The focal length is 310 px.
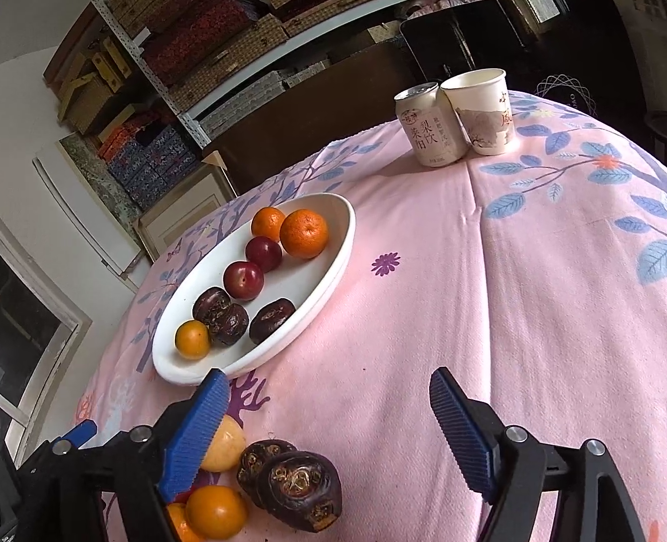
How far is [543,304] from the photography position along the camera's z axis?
0.146 m

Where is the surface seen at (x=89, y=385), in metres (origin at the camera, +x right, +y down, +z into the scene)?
(-0.434, 0.195, 0.388)

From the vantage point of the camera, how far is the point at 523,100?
32.4 centimetres

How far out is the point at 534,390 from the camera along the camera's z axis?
11.8 cm

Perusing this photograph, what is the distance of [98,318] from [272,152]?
3.579ft

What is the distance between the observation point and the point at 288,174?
54.7 cm

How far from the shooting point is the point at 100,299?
1.152m

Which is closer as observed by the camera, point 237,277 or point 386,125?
point 237,277

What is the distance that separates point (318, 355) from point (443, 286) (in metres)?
0.101

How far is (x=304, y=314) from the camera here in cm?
20.2

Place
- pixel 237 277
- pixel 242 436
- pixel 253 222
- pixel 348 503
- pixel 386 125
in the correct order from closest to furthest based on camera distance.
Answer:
pixel 348 503
pixel 242 436
pixel 237 277
pixel 253 222
pixel 386 125

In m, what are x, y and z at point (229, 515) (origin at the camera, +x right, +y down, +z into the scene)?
(-0.059, 0.137, 0.125)

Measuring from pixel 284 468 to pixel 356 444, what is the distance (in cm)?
4.4

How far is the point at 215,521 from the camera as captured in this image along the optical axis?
120 mm

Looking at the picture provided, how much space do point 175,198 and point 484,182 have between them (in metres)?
1.343

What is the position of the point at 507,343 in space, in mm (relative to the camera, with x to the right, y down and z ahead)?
(95, 38, 145)

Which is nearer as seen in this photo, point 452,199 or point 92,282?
point 452,199

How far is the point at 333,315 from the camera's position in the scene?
235 mm

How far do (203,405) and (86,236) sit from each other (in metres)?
1.584

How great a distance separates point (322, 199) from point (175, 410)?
0.934 feet

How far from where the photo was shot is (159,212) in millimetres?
1297

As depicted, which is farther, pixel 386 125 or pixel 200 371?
pixel 386 125

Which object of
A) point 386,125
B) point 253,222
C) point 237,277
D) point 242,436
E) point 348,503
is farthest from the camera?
point 386,125
